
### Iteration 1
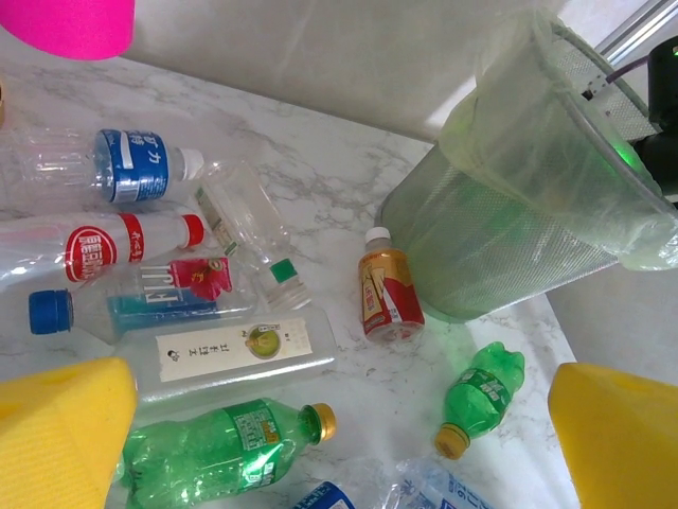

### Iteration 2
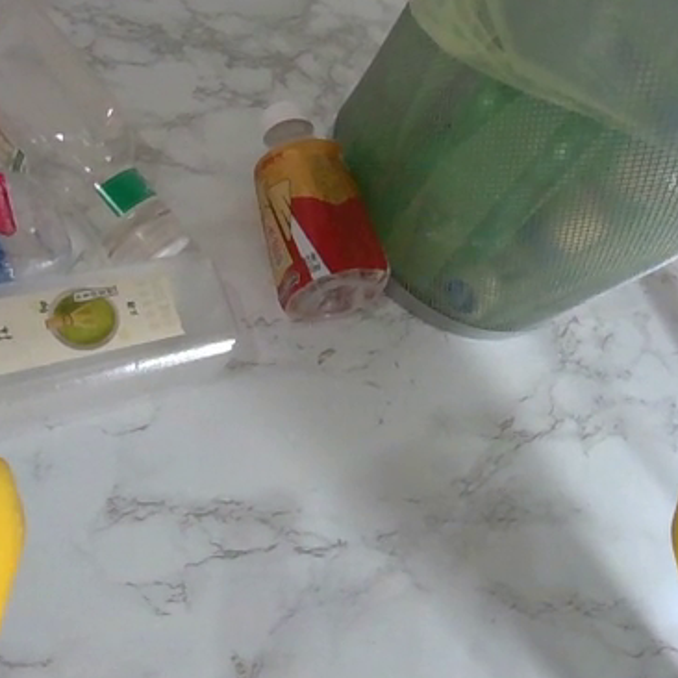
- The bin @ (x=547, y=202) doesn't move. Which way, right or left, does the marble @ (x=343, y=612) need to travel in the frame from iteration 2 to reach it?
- Right
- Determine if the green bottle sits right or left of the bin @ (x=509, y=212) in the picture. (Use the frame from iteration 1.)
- Left
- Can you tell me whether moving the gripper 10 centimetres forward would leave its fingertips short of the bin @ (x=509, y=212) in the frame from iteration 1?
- Yes
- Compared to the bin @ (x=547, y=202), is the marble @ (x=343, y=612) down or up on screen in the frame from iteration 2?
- Down
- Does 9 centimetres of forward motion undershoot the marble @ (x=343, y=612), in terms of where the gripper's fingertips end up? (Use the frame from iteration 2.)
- Yes
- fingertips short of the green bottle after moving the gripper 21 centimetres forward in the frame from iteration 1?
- No
